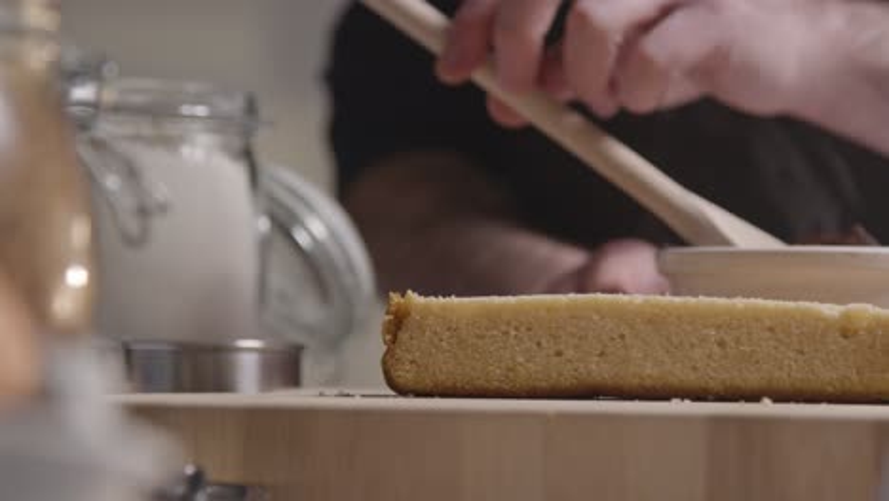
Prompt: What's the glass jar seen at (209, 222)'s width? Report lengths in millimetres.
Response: 120 millimetres

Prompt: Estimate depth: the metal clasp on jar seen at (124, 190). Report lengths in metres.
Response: 1.330 metres

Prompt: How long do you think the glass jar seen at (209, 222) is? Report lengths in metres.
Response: 0.194 metres

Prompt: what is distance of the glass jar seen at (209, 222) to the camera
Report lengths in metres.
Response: 1.360 metres

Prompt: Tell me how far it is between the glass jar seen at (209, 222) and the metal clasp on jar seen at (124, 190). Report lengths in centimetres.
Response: 5.4 centimetres

